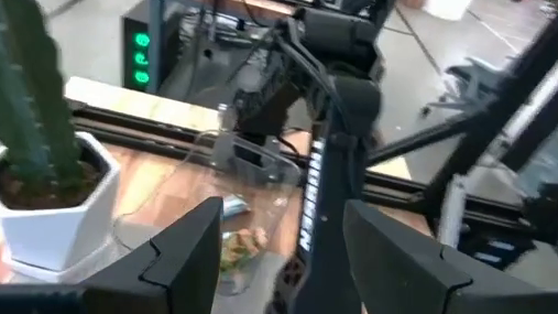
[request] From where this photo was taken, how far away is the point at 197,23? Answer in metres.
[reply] 2.49 m.
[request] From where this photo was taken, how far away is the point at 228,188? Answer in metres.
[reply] 0.63 m.
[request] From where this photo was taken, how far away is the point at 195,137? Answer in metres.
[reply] 0.69 m.
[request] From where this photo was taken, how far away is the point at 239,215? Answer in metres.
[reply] 0.59 m.
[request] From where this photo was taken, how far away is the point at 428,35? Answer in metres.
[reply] 4.55 m.
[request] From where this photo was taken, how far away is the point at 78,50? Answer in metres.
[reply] 2.46 m.
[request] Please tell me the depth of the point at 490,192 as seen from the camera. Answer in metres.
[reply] Roughly 2.55 m.
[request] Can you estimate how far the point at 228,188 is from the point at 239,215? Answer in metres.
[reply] ~0.06 m
